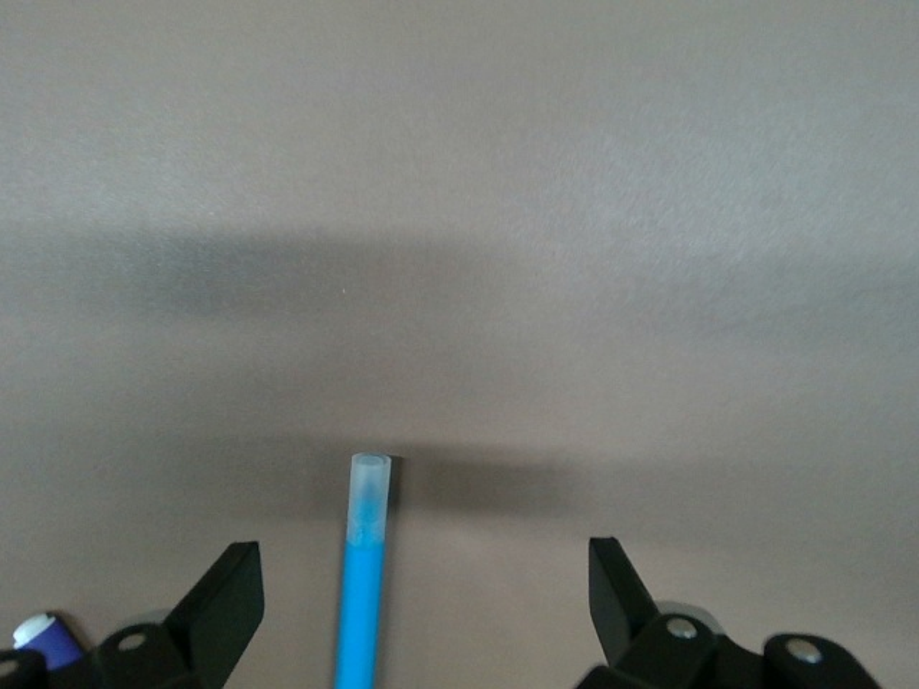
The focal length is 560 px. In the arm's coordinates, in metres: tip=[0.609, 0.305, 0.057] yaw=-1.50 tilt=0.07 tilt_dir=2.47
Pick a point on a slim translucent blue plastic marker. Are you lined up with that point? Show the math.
Slim translucent blue plastic marker: pixel (362, 580)
Spot straight below the gripper: (440, 472)
Gap right in the picture ≈ -0.032 m
Gap up in the picture ≈ -0.041 m
Picture right, in the arm's axes = (cos(yaw), sin(yaw)) = (cos(-1.50), sin(-1.50)) = (0.071, -0.997)
Picture up, in the arm's axes = (-sin(yaw), cos(yaw)) = (0.997, 0.071)
Move = gap right × picture right + gap up × picture up = -0.032 × (0.071, -0.997) + (-0.041) × (0.997, 0.071) = (-0.043, 0.029) m
New position = tip + move = (0.609, 0.305) + (-0.043, 0.029) = (0.566, 0.334) m
Distance to move = √((-0.043)² + 0.029²) = 0.052 m
Lined up (within 0.02 m)? 0.052 ≥ 0.02, so no
